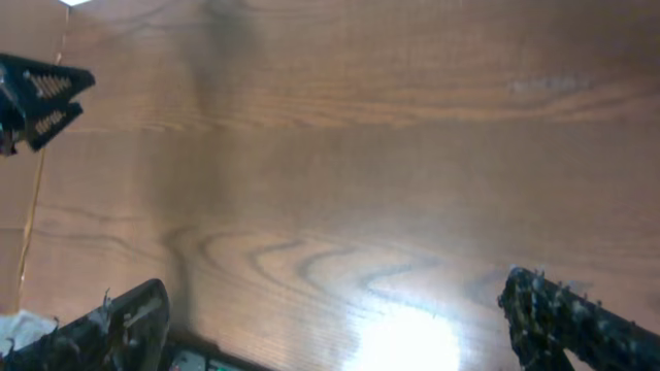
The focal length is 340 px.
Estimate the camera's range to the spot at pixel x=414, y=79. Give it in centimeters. approx. 46.5 centimeters
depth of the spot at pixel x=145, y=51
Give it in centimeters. approx. 72.3 centimeters
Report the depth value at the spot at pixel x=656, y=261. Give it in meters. approx. 0.338 meters
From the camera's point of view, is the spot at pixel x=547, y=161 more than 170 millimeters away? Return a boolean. true
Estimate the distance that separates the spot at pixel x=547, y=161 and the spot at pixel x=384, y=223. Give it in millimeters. approx. 209 millimeters
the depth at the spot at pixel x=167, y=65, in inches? approx. 27.1 inches
